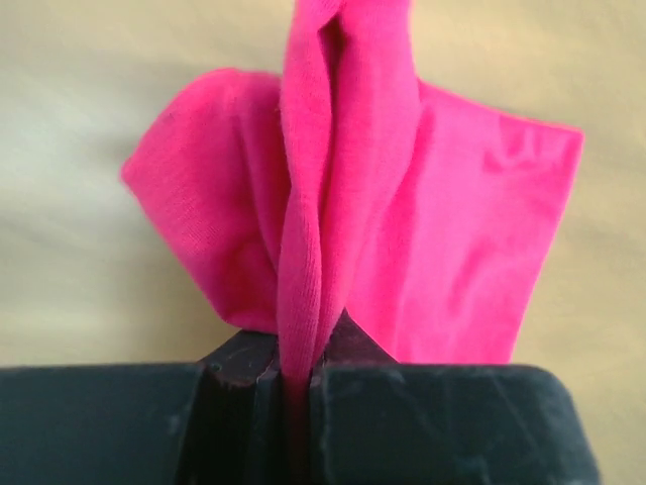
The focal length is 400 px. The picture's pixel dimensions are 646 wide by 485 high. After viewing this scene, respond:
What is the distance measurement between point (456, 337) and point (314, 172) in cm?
16.9

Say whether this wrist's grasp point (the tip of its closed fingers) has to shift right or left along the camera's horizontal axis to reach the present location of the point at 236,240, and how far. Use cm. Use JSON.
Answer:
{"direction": "left", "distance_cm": 1.9}

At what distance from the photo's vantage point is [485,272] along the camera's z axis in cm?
22.6

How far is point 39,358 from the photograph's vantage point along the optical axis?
169 millimetres

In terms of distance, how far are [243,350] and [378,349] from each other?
2.9cm

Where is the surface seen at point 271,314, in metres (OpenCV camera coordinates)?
(-0.015, 0.018, 0.105)

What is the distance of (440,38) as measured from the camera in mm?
201

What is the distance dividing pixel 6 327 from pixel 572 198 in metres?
0.31

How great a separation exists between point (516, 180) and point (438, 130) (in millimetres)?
64

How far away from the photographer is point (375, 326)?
191mm

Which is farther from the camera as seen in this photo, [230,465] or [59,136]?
[59,136]

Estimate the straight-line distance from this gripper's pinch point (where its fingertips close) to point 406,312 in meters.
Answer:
0.07

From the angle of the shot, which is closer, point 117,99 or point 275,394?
point 275,394

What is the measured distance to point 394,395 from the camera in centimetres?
3.2

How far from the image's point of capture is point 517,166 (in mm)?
217

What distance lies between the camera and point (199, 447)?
3.9 cm

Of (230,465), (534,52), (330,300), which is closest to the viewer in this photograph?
(230,465)

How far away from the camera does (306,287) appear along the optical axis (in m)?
0.08

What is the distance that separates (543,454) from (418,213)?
166 millimetres

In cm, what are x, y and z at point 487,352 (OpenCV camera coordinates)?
(9.8, 6.3, 23.8)

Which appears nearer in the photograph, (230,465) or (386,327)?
(230,465)

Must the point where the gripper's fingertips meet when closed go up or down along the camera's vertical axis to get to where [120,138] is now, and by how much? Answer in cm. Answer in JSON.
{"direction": "up", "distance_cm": 6.2}

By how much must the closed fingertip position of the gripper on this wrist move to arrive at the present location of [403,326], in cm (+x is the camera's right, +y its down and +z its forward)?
(4.5, 2.4, 5.1)

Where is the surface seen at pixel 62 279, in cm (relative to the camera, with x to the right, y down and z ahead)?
(-11.2, 1.3, 16.6)

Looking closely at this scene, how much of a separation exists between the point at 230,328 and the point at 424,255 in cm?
10.3

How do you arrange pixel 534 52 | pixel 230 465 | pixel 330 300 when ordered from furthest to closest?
pixel 534 52
pixel 330 300
pixel 230 465

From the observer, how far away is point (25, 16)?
0.481ft
